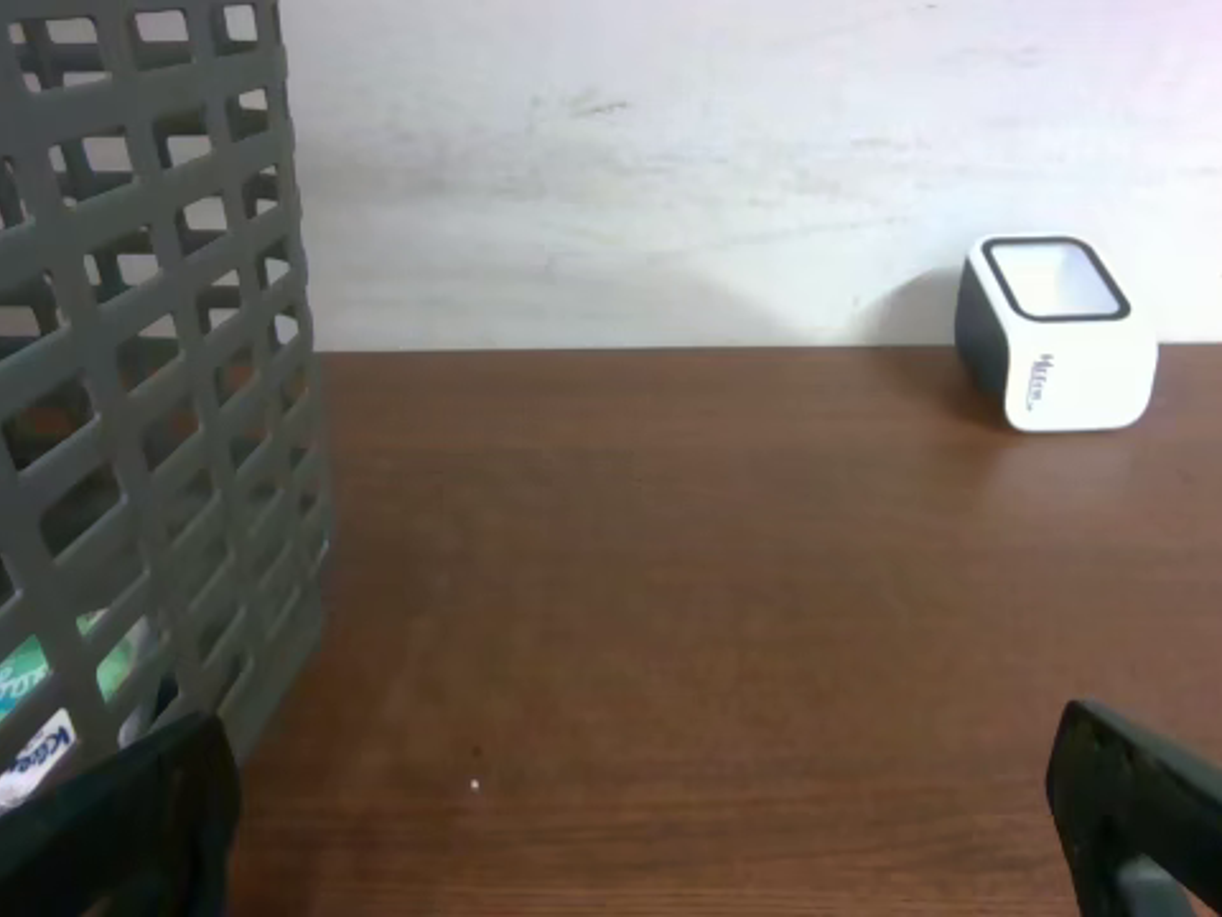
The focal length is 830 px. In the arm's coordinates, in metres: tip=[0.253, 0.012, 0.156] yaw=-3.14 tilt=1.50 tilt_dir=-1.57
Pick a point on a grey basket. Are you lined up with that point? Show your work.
Grey basket: pixel (72, 314)
Spot straight below the gripper: below the picture
Gap right in the picture ~ -0.121 m
Gap up in the picture ~ 0.098 m
Picture right, in the arm's axes = (cos(yaw), sin(yaw)) = (cos(-3.14), sin(-3.14)) = (-1.000, -0.002)
Picture up, in the arm's axes = (-sin(yaw), cos(yaw)) = (0.002, -1.000)
Move = gap right * picture right + gap up * picture up = -0.121 * (-1.000, -0.002) + 0.098 * (0.002, -1.000) = (0.121, -0.098) m
Target = tip + move = (0.253, 0.012) + (0.121, -0.098) = (0.374, -0.086) m
Length of the move = sqrt(0.121**2 + (-0.098)**2) = 0.156 m
Lined up (within 0.02 m)? 0.156 >= 0.02, so no
